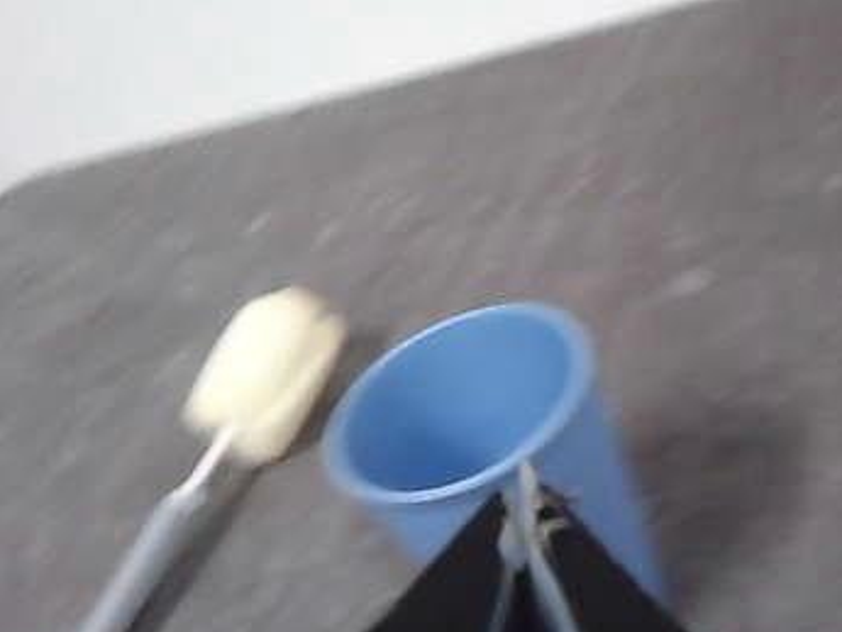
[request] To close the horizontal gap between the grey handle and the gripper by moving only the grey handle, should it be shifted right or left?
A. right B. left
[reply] A
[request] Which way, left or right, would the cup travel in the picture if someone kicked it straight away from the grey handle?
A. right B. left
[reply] A
